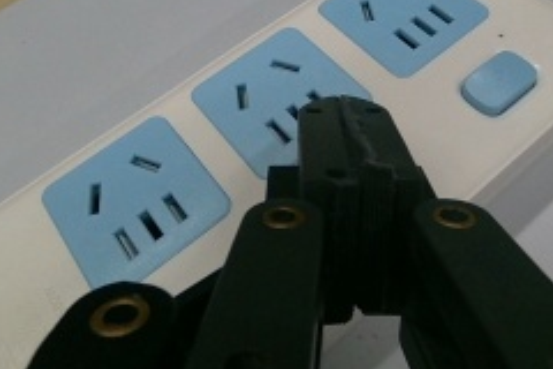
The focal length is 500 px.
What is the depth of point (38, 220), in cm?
11.3
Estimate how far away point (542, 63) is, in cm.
12.3
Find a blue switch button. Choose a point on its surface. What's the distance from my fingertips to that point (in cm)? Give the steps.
Where the fingertips would meet: at (349, 147), depth ≈ 11.2 cm
Blue switch button: at (501, 81), depth ≈ 12.0 cm
Ahead = object depth - fingertip depth = 12.0 - 11.2 = 0.8 cm
Right of the fingertips ≈ 3.7 cm
Down from the fingertips ≈ -1.6 cm
Total distance = sqrt(ahead^2 + right^2 + down^2) = sqrt(0.8^2 + 3.7^2 + (-1.6)^2) = 4.1 cm
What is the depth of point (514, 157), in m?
0.112
